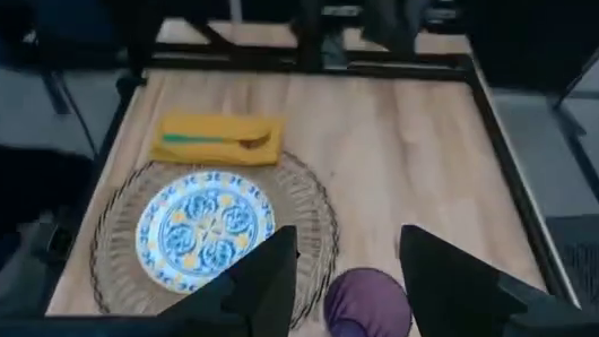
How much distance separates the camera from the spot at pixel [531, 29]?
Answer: The spot at pixel [531, 29] appears at a camera distance of 162.4 cm.
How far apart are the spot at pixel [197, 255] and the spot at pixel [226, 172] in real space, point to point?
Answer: Between the spot at pixel [197, 255] and the spot at pixel [226, 172], the distance is 14.6 cm.
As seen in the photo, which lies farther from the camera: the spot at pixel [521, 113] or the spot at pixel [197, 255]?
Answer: Comparing the spot at pixel [197, 255] and the spot at pixel [521, 113], the more distant object is the spot at pixel [521, 113].
